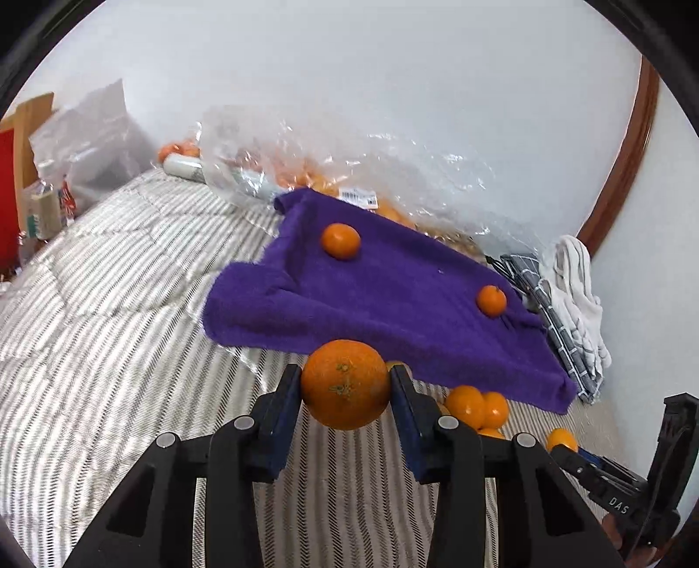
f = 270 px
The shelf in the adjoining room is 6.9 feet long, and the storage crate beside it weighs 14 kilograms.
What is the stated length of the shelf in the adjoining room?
The shelf in the adjoining room is stated to be 6.9 feet long.
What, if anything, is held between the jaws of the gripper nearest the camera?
An orange fruit
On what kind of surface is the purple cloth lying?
A pale, dark-striped fabric cover
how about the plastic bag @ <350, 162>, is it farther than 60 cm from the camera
no
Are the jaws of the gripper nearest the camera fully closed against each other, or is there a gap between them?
Open, with a gap between them
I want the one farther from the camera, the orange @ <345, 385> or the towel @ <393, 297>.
towel
